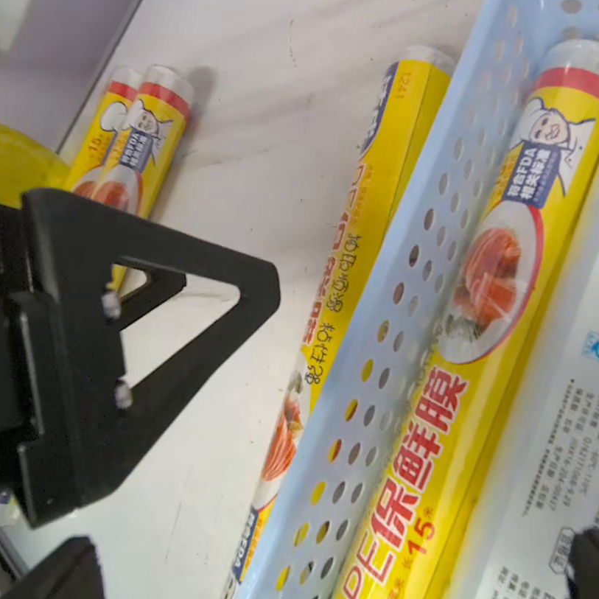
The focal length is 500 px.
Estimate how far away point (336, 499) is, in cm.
19.0
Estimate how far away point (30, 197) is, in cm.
11.0
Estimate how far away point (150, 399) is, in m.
0.129
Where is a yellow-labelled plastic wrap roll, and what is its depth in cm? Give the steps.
Position in the image: (401, 561)
Opposite edges: (421, 374), (507, 406)
Apparent span = √((507 - 421)² + (406 - 374)²) = 92 px
Actual span ≈ 3.5 cm
Depth = focal length · actual span / apparent span = 500 · 3.5 / 92 = 19.0 cm
